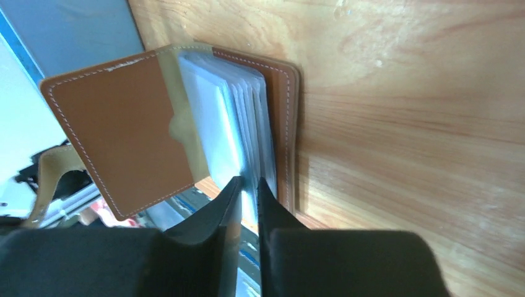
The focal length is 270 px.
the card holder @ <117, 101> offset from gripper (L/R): Left: 71mm
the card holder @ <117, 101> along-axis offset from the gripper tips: 29mm
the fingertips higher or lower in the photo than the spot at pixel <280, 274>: Higher
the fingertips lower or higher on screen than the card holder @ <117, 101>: Lower
